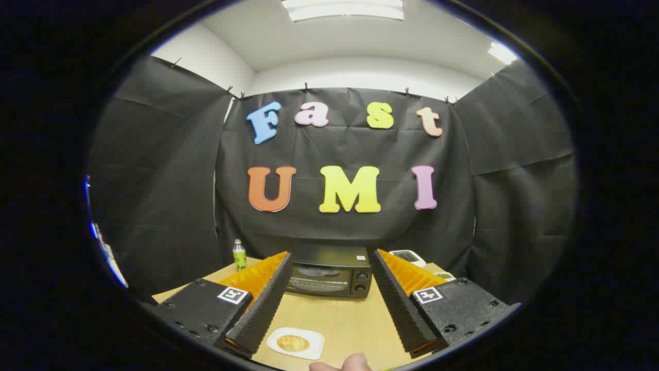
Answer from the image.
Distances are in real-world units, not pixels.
distance between the spot at pixel <209, 150> and the spot at pixel <314, 122> = 74.9 centimeters.
the spot at pixel <240, 266> distance from viewpoint = 61.4 centimeters.
the spot at pixel <209, 150> z distance from camera = 87.2 centimeters.
range to the spot at pixel <425, 82> = 109.2 centimeters.
